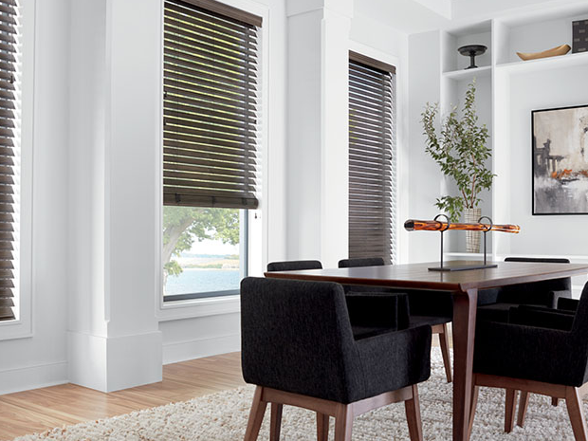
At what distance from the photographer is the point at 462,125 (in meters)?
6.30

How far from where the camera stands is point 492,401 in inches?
132

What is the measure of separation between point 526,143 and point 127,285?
13.6 feet

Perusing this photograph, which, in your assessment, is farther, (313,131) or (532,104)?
(532,104)

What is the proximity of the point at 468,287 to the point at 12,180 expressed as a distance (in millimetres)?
2548

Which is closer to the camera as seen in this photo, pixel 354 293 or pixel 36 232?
pixel 354 293

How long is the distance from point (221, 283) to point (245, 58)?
1667 mm

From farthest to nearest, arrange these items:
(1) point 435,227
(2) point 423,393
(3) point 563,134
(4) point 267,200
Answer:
(3) point 563,134 > (4) point 267,200 > (2) point 423,393 > (1) point 435,227

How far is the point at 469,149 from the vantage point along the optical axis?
6.10 meters

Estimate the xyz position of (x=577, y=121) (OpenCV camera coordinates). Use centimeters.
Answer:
(252, -88, 595)

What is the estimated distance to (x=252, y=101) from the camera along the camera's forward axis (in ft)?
16.5

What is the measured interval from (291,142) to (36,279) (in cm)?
225

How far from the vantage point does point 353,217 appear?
6.06 metres

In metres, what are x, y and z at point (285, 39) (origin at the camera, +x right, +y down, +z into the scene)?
(-0.06, -1.43, 5.28)

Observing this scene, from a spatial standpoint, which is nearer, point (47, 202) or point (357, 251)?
point (47, 202)

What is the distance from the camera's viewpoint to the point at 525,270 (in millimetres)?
2926

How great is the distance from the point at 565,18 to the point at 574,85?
626mm

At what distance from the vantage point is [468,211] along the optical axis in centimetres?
620

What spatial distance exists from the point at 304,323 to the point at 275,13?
144 inches

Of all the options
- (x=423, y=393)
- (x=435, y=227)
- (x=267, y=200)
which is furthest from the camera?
(x=267, y=200)

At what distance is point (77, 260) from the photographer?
3.82 metres

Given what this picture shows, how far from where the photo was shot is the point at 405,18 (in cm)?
617

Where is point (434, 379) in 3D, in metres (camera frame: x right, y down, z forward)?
(0.80, 0.91, 3.86)
